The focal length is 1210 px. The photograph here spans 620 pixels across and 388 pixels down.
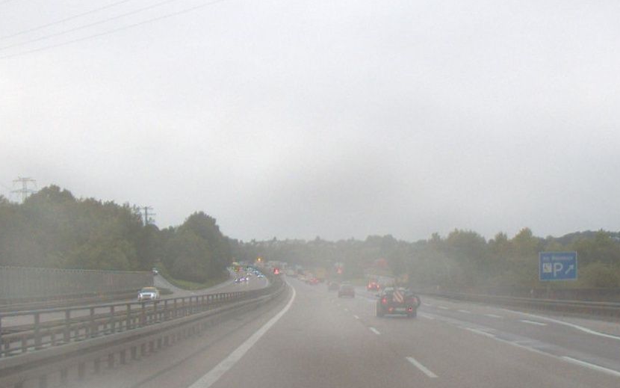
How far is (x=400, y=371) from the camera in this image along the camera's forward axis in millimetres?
22647

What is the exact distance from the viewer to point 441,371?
2272 centimetres

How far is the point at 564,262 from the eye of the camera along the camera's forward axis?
77.5m

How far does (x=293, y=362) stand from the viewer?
81.7 ft

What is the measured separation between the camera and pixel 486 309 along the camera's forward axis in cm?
7808

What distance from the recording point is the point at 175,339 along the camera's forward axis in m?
30.7
